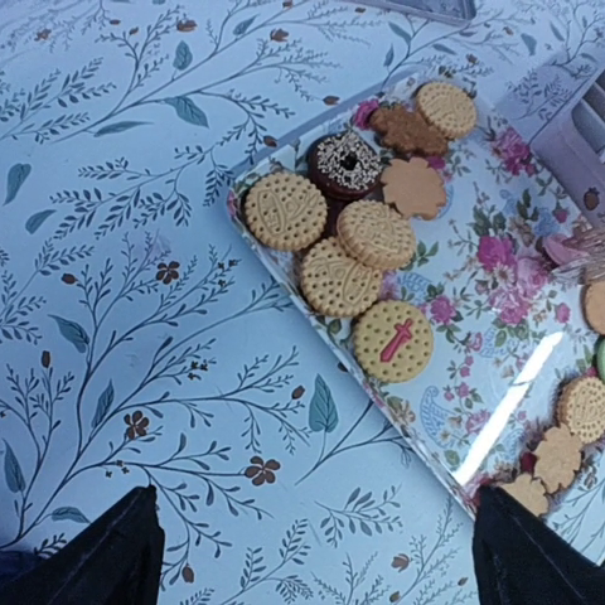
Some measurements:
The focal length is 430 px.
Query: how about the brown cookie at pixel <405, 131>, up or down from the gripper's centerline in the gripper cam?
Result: It's up.
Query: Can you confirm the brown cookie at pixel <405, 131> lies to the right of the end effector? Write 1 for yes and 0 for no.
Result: 1
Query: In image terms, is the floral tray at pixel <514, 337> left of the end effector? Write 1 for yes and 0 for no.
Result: 0
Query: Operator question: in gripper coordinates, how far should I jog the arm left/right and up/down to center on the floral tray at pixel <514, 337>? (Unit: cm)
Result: It's 13.0 centimeters to the right and 5.0 centimeters down in the gripper's frame.
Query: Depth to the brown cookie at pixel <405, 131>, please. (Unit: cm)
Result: Around 26.9 centimeters.
